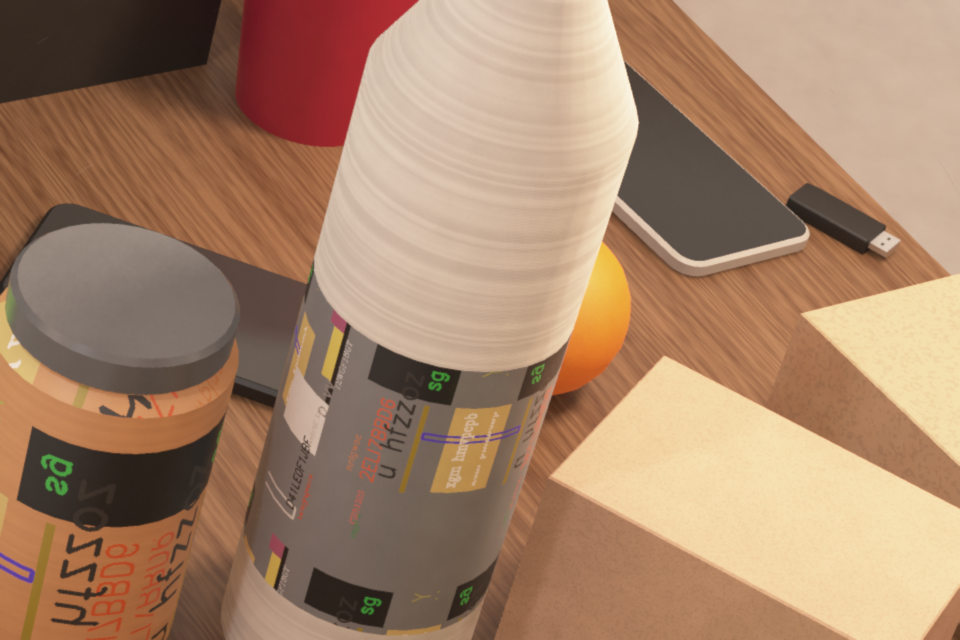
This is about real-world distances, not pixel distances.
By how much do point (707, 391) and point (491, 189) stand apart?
205 millimetres

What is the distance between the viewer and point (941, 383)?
128.6 centimetres

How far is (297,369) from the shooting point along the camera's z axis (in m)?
1.088

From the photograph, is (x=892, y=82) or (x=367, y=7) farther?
(x=892, y=82)

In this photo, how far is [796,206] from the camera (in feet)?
4.798

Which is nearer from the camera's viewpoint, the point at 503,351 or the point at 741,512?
the point at 503,351

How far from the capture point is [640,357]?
135.2 centimetres

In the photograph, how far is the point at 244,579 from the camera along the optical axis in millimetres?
1139

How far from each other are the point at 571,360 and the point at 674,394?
10.3cm

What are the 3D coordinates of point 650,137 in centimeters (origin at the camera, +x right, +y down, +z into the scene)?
(7.6, -8.1, 147.4)

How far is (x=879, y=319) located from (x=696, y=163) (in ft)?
0.591

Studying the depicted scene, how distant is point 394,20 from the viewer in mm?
1380

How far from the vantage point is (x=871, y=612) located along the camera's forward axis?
111.0 centimetres

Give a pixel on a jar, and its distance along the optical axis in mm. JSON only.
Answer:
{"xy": [107, 428], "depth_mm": 1049}

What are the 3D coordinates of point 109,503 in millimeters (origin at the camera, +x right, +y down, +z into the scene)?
(-119, 59, 1068)

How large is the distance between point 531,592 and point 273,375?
169mm

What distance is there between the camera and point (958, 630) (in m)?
1.261

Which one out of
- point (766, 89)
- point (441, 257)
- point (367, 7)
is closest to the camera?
point (441, 257)
